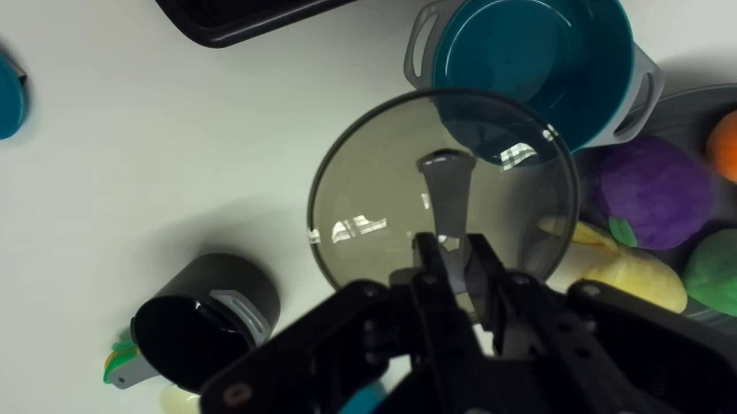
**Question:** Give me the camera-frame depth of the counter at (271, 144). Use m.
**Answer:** Roughly 0.380 meters from the viewpoint.

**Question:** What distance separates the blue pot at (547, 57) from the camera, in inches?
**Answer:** 12.3 inches, roughly.

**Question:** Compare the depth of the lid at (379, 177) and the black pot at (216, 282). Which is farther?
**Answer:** The black pot is further away.

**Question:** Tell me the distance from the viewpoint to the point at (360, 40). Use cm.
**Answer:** Maybe 33.4 centimeters.

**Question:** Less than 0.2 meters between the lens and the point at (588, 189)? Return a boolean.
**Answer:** false

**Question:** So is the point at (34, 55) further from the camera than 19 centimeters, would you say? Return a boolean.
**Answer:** true

